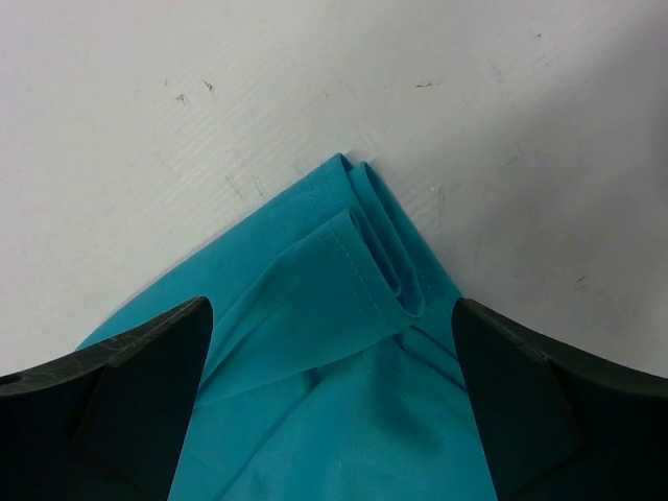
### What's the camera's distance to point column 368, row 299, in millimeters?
about 177 millimeters

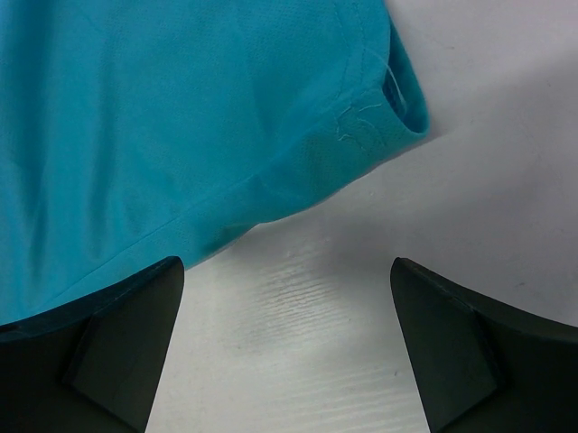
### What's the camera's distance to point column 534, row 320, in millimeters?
about 78 millimeters

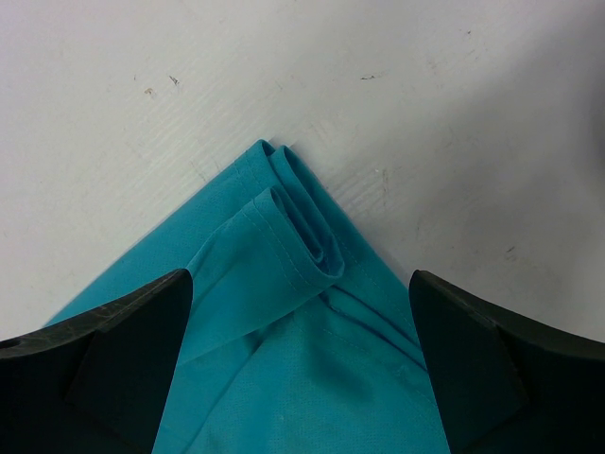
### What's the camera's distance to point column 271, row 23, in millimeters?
about 190 millimeters

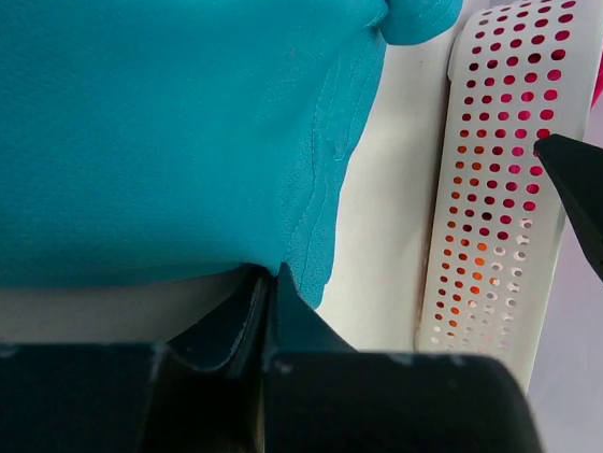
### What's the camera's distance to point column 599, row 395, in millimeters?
about 494 millimeters

